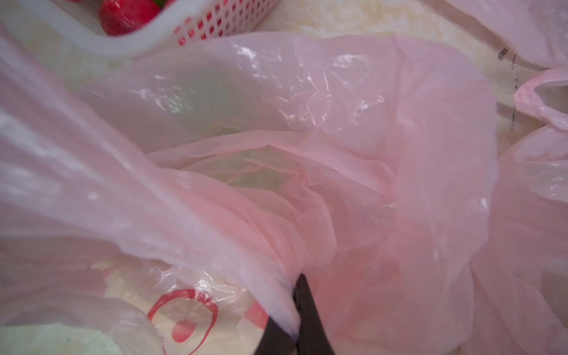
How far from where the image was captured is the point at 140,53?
13.1 centimetres

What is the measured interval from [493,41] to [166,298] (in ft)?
1.582

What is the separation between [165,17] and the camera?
13.3cm

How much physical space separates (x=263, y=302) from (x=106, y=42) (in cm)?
17.2

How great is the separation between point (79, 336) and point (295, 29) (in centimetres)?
38.1

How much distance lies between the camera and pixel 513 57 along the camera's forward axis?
26.0 cm

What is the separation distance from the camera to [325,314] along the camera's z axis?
0.536ft

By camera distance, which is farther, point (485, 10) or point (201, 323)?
point (485, 10)

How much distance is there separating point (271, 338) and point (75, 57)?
0.358 metres

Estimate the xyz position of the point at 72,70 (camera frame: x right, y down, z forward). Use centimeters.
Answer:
(-25.3, -11.8, 23.7)

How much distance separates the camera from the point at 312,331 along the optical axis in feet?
0.205

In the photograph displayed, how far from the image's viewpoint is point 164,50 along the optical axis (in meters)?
0.142

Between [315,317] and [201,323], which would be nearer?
[315,317]

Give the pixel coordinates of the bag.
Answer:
[277,153]

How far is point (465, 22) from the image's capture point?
273mm

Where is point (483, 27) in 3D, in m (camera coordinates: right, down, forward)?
(0.275, -0.191, 0.271)

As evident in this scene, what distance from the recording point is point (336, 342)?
15.6 cm

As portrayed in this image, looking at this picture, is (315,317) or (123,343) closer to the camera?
(315,317)
